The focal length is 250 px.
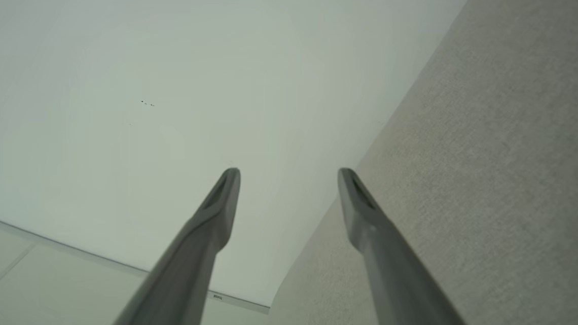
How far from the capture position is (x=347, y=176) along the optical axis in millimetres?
98

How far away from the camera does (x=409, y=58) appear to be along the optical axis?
508 millimetres

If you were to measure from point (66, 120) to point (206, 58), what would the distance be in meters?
0.49

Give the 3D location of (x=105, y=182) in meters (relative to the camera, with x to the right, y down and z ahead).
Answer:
(-0.617, 0.068, 0.811)

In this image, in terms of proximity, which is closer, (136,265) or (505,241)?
(505,241)

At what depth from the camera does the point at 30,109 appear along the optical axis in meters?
0.68

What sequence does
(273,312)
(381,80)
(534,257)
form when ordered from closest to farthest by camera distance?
(534,257)
(381,80)
(273,312)

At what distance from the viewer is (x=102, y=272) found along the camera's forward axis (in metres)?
0.98

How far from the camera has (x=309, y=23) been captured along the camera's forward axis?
0.50 meters

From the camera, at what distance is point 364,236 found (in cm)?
7.9

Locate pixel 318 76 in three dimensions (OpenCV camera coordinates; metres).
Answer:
(0.065, -0.192, 0.552)

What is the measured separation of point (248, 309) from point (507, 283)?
1.14 m

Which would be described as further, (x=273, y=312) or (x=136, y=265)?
(x=136, y=265)

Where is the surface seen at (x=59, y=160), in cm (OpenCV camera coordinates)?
(-75.5, -0.5, 78.0)

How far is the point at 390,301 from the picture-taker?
0.06m

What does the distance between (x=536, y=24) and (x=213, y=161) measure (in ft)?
2.23

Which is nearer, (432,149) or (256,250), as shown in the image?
(432,149)

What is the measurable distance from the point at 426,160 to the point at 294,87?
0.37 m

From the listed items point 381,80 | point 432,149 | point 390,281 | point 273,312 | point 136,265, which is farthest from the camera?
point 136,265

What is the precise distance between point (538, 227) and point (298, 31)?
49.4cm

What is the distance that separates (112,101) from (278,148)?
45.9cm

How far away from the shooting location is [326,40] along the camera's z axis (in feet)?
1.67

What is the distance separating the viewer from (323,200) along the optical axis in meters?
0.74
